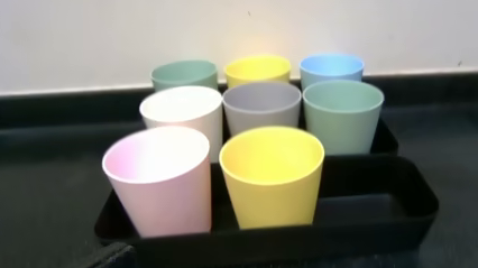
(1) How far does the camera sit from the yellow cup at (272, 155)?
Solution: approximately 30 cm
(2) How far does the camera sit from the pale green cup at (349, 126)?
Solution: approximately 32 cm
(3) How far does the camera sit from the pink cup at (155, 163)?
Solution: approximately 30 cm
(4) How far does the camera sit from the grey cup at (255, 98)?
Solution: approximately 38 cm
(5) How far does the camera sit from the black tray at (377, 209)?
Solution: approximately 33 cm
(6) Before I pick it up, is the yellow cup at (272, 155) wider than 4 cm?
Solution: yes
